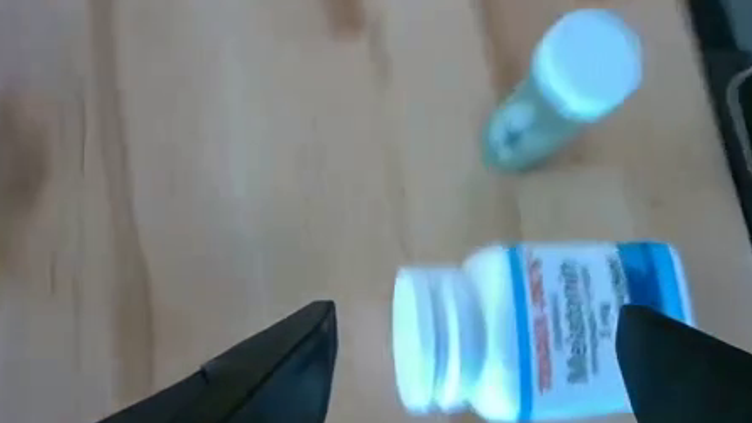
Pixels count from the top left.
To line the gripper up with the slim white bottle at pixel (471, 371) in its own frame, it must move 0.024 m down.
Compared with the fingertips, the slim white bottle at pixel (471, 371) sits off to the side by 0.002 m to the left.
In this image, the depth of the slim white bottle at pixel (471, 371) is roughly 0.138 m.
